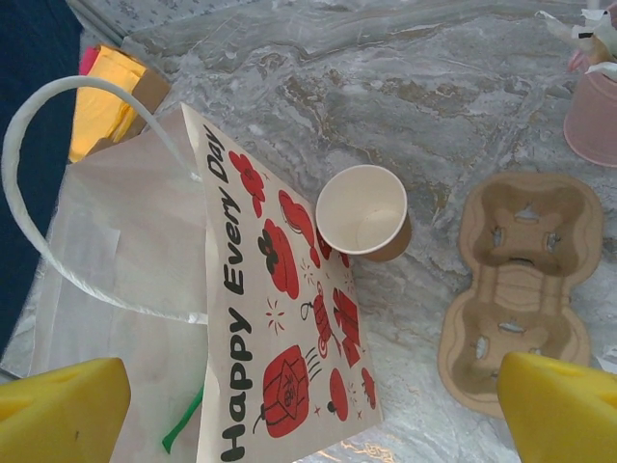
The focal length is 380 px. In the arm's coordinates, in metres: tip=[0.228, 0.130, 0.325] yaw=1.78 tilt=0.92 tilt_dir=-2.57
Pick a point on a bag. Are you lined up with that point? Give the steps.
Bag: at (290, 391)
Going straight down, the gripper lands at: (448, 381)
Error right in the image ≈ -0.071 m
Error up in the image ≈ -0.004 m
Image right, in the arm's axes = (cos(yaw), sin(yaw)) = (cos(1.78), sin(1.78)) = (-0.208, 0.978)
Image up, in the arm's axes = (-sin(yaw), cos(yaw)) = (-0.978, -0.208)
Move = error right × image right + error up × image up = -0.071 × (-0.208, 0.978) + (-0.004) × (-0.978, -0.208) = (0.019, -0.069) m
New position = tip + move = (0.228, 0.130) + (0.019, -0.069) = (0.247, 0.061) m
Distance to move = √(0.019² + (-0.069)²) = 0.072 m
Lined up (within 0.02 m)? 0.072 ≥ 0.02, so no
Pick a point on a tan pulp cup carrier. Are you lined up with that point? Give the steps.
Tan pulp cup carrier: at (530, 238)
Going straight down, the gripper lands at: (448, 381)
Error right in the image ≈ 0.091 m
Error up in the image ≈ 0.126 m
Image right, in the arm's axes = (cos(yaw), sin(yaw)) = (cos(1.78), sin(1.78)) = (-0.208, 0.978)
Image up, in the arm's axes = (-sin(yaw), cos(yaw)) = (-0.978, -0.208)
Move = error right × image right + error up × image up = 0.091 × (-0.208, 0.978) + 0.126 × (-0.978, -0.208) = (-0.142, 0.063) m
New position = tip + move = (0.228, 0.130) + (-0.142, 0.063) = (0.086, 0.193) m
Distance to move = √((-0.142)² + 0.063²) = 0.155 m
Lined up (within 0.02 m)? 0.155 ≥ 0.02, so no
